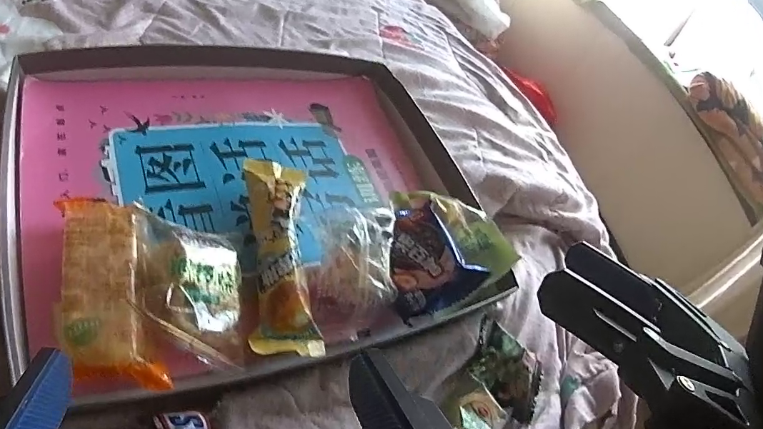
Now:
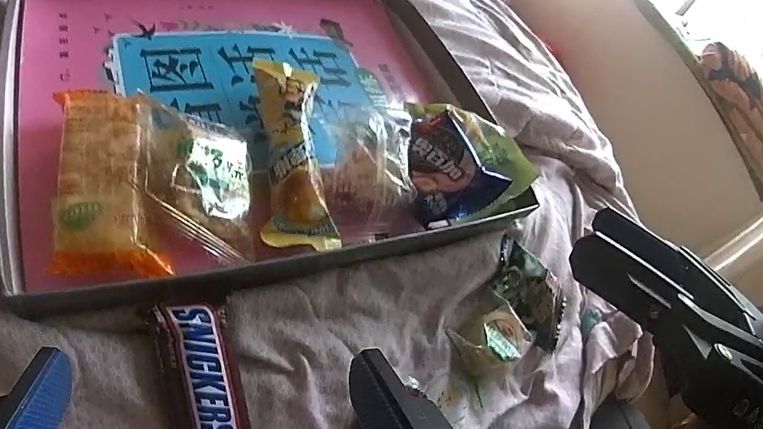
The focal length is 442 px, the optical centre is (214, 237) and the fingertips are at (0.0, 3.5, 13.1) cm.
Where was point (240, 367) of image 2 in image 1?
out of view
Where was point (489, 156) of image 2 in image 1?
[471, 243]
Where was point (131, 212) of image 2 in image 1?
[129, 327]
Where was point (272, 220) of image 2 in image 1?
[260, 328]
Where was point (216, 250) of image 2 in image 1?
[208, 358]
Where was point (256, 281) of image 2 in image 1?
[244, 384]
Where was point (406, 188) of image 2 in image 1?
[386, 289]
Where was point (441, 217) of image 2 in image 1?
[421, 312]
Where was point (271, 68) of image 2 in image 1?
[261, 170]
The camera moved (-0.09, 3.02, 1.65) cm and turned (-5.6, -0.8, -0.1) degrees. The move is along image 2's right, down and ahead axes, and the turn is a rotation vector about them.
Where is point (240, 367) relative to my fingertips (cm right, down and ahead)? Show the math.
Same point in image 1: out of view, so can't triangulate
Depth by eye ≈ 17.9 cm
Right of the camera = (x - centre x) · depth / focal length = (240 - 214) · 17.9 / 442 = 1.1 cm
Down from the camera = (y - centre y) · depth / focal length = (367 - 237) · 17.9 / 442 = 5.3 cm
From the fingertips = (right, down, depth) - fingertips = (1.1, 5.3, 17.9) - (0.0, 3.5, 13.1) = (1.1, 1.8, 4.8) cm
Would the fingertips close on that exact spot? no
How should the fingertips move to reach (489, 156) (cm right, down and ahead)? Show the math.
Same point in image 1: (471, 243)
Lens distortion: too large to triangulate
Depth by eye ≈ 24.1 cm
Right of the camera ≈ 17.7 cm
Down from the camera ≈ -5.2 cm
From the fingertips = (right, down, depth) - fingertips = (17.7, -5.2, 24.1) - (0.0, 3.5, 13.1) = (17.7, -8.7, 11.0) cm
Would the fingertips close on that exact spot? no
